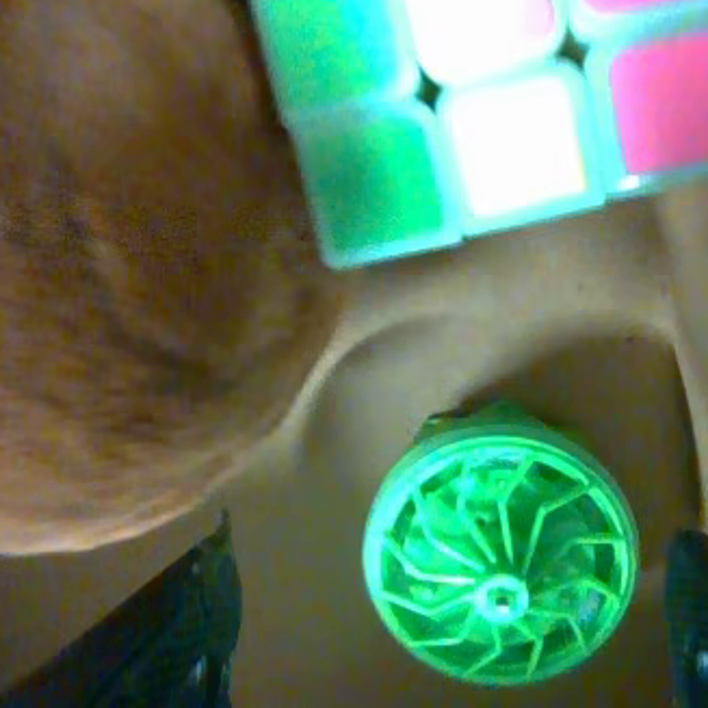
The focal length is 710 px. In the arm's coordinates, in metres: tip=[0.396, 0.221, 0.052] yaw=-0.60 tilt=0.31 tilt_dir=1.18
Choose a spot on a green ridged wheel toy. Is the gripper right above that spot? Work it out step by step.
Green ridged wheel toy: pixel (499, 542)
Spot straight below the gripper: (445, 485)
Gap right in the picture: about 0.010 m
Gap up in the picture: about -0.010 m
Picture right, in the arm's axes = (cos(yaw), sin(yaw)) = (cos(-0.60), sin(-0.60)) = (0.825, -0.565)
Picture up, in the arm's axes = (-sin(yaw), cos(yaw)) = (0.565, 0.825)
Move = gap right * picture right + gap up * picture up = 0.010 * (0.825, -0.565) + (-0.010) * (0.565, 0.825) = (0.003, -0.014) m
Target = tip + move = (0.396, 0.221) + (0.003, -0.014) = (0.399, 0.207) m
Distance to move = sqrt(0.003^2 + (-0.014)^2) = 0.014 m
Lined up (within 0.02 m)? 0.014 < 0.02, so yes
